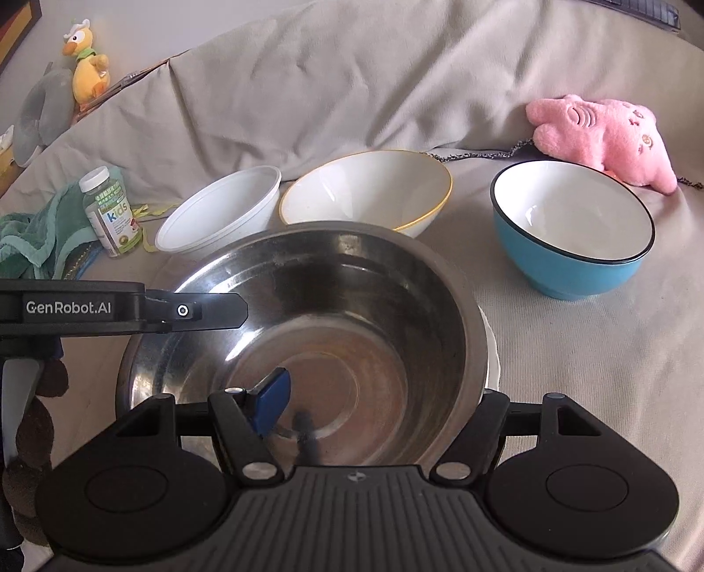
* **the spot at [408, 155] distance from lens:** 12.2 inches
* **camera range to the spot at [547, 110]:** 13.8 inches
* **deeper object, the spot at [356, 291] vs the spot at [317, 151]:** the spot at [317, 151]
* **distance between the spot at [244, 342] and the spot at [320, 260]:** 2.6 inches
